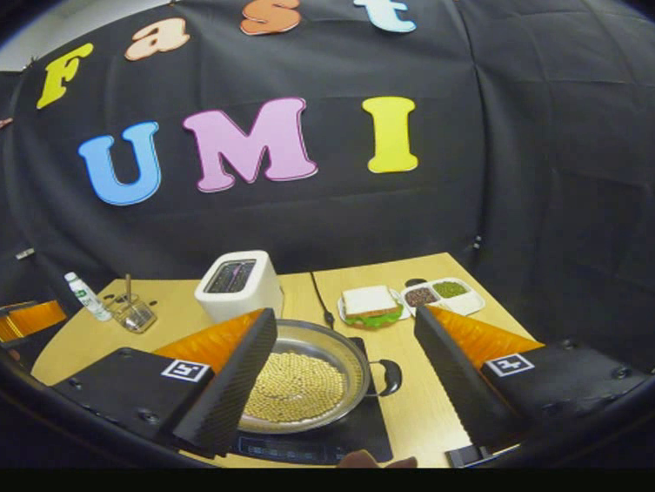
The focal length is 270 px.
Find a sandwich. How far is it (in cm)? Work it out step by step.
Location: (372, 309)
Edge pixels: (344, 307), (403, 307)
Size in pixels = 403 − 344 = 59 px
Actual size ≈ 10.8 cm
Depth = focal length × actual size ÷ size in pixels = 270 × 10.8 ÷ 59 = 49.4 cm
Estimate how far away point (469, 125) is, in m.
0.67
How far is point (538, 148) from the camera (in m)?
0.55
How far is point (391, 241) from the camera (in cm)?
79.6
